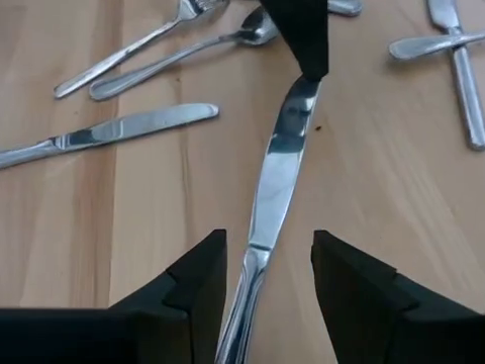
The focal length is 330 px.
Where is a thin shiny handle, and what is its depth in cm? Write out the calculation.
Pixel: (122, 55)
Edges: (55, 94), (178, 23)
Size in pixels = √((178 - 55)² + (94 - 23)²) = 142 px
Physical size ≈ 11.8 cm
Depth = focal length × physical size / size in pixels = 330 × 11.8 / 142 = 27.4 cm
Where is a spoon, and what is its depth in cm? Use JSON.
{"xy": [407, 49], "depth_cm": 23.4}
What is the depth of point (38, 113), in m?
0.236
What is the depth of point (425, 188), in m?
0.181
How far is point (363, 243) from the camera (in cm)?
16.8
